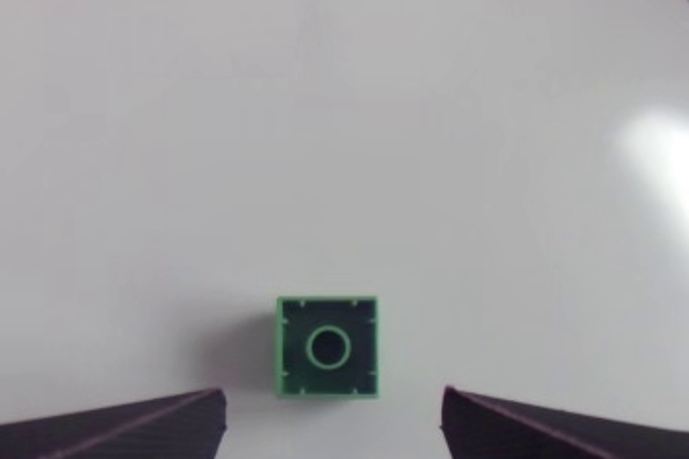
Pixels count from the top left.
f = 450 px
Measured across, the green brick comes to 31 mm.
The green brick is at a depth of 139 mm.
